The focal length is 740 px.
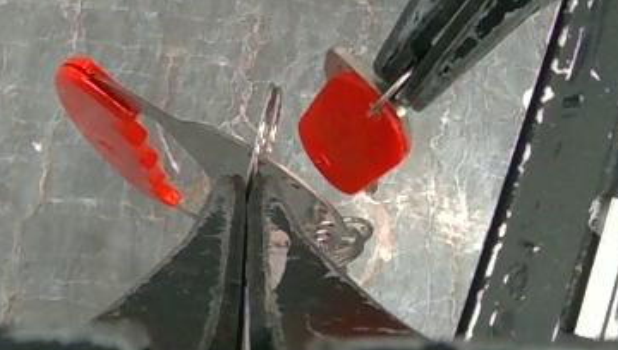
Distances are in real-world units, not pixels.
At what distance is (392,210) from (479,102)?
2.83 inches

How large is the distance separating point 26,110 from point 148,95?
0.189ft

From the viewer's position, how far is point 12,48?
34.4 centimetres

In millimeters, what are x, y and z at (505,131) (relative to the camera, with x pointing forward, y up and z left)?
(376, 23, -97)

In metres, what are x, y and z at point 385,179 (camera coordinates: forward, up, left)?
(0.361, -0.001, -0.036)

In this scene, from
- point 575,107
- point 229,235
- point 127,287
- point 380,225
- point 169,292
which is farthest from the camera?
point 575,107

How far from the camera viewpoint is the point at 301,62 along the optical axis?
36.5 centimetres

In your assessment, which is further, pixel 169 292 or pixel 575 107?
pixel 575 107

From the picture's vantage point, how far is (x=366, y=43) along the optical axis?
0.37m

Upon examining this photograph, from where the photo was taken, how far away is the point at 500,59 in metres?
0.38

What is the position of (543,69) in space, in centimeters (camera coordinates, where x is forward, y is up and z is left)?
(38.6, 5.5, -11.9)

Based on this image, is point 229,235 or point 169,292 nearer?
point 169,292

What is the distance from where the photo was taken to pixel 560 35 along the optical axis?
1.280 feet

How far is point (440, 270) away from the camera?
359mm

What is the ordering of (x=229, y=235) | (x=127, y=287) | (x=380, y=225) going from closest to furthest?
(x=229, y=235) → (x=127, y=287) → (x=380, y=225)

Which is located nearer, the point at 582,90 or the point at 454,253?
the point at 454,253

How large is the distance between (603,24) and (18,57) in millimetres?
299

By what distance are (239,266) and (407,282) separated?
26.3 centimetres

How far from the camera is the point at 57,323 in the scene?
32.8 centimetres

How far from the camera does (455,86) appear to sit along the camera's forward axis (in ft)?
1.24

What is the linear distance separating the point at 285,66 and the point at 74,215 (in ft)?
0.40

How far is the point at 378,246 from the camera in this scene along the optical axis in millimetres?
356

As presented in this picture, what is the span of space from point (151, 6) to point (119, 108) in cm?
19.7
